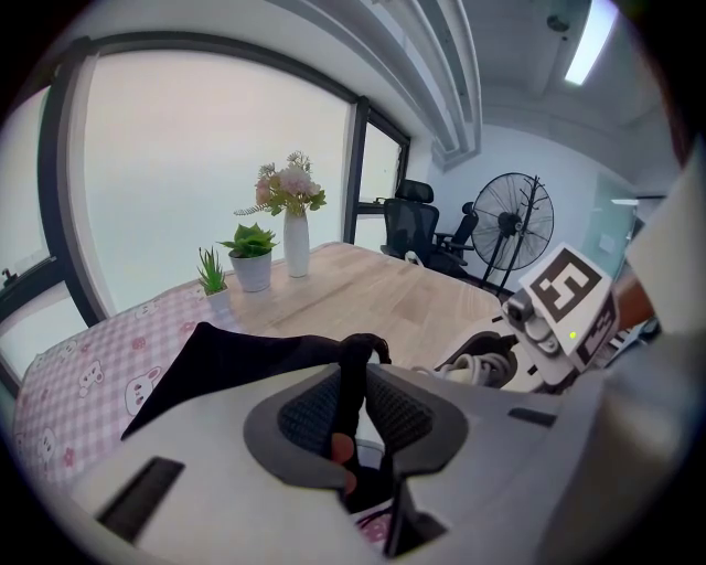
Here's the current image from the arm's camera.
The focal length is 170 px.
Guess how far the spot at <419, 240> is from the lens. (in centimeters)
139.5 centimeters.
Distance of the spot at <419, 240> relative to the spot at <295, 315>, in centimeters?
135.1 centimeters.
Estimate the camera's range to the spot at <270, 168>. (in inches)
13.7 inches.
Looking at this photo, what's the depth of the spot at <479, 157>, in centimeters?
181.5 centimeters.
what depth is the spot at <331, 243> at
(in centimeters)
84.8 centimeters.
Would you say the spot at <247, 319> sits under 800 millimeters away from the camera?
Yes.
